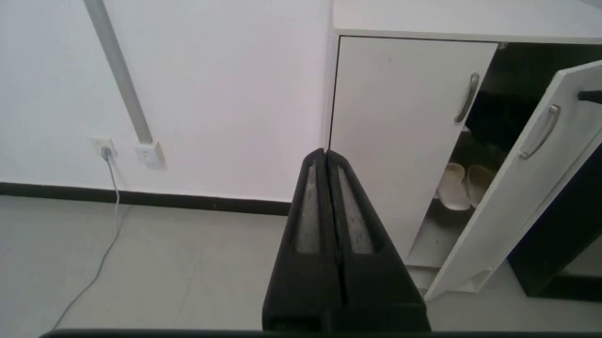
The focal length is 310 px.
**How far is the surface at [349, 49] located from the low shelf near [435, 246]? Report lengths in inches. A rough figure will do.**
27 inches

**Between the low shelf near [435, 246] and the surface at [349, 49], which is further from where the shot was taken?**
The low shelf near [435, 246]

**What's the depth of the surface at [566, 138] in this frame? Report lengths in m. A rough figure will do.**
0.51 meters

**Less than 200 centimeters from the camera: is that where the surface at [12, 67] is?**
Yep

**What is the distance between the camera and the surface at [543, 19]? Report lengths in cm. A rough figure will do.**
50 centimeters

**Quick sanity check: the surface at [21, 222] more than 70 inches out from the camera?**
Nope

